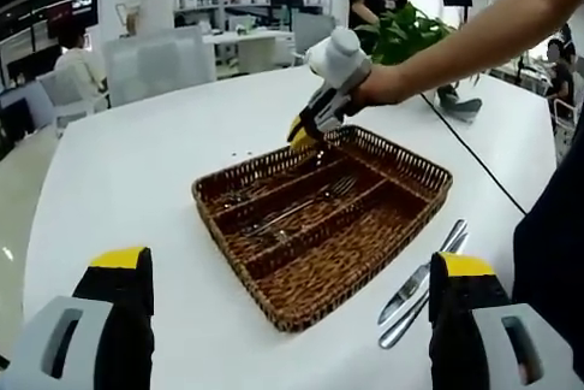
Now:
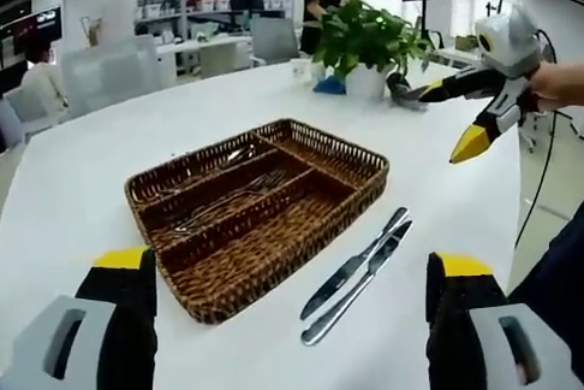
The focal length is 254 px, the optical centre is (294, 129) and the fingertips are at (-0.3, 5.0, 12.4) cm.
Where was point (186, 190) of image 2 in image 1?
[263, 196]
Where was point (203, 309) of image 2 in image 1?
[287, 318]
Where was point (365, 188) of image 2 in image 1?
[435, 201]
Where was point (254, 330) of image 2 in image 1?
[336, 337]
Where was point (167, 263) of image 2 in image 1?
[248, 272]
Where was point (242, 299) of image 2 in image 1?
[328, 308]
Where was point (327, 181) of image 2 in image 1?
[400, 192]
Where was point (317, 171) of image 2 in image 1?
[390, 182]
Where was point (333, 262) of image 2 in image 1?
[404, 271]
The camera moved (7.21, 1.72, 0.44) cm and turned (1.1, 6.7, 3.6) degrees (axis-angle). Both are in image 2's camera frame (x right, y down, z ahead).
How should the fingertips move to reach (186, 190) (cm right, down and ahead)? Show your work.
In image 1: (263, 196)
Lens distortion: too large to triangulate
Depth by eye ~ 32.0 cm
Right of the camera ~ -14.8 cm
Down from the camera ~ 8.3 cm
Offset = (right, down, depth) - fingertips = (-14.8, 8.3, 32.0) - (-0.3, 5.0, 12.4) = (-14.5, 3.3, 19.6) cm
Between the fingers? no
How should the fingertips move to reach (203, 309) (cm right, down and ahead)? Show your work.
In image 1: (287, 318)
Lens distortion: too large to triangulate
Depth by eye ~ 17.3 cm
Right of the camera ~ -8.0 cm
Down from the camera ~ 15.9 cm
Offset = (right, down, depth) - fingertips = (-8.0, 15.9, 17.3) - (-0.3, 5.0, 12.4) = (-7.7, 10.9, 4.9) cm
Between the fingers? no
